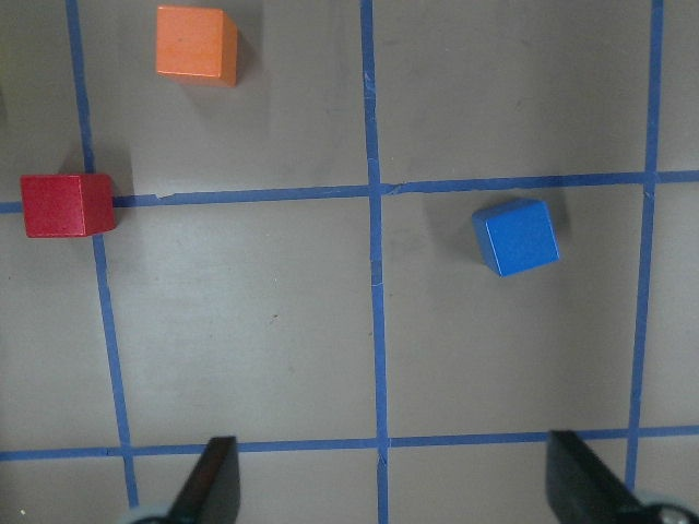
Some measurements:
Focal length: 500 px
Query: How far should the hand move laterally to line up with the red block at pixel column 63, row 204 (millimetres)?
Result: left by 239
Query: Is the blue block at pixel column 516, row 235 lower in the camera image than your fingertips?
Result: no
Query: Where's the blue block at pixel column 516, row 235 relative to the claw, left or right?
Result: right
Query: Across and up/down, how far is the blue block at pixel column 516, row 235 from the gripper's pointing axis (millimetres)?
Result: right by 116 / up by 57
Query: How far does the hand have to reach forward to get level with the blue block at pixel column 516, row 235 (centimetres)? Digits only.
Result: 24.2
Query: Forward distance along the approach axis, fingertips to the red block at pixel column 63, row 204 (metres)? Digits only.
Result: 0.245
